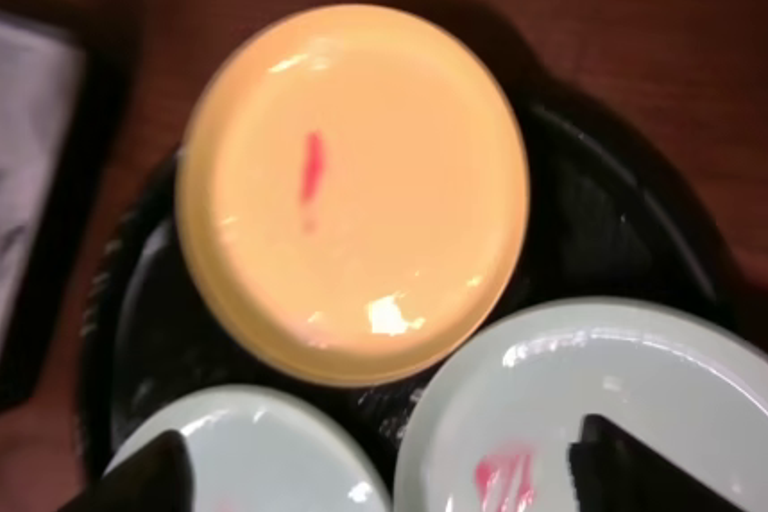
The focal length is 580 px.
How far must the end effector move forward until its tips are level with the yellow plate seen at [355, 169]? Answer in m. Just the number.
0.218

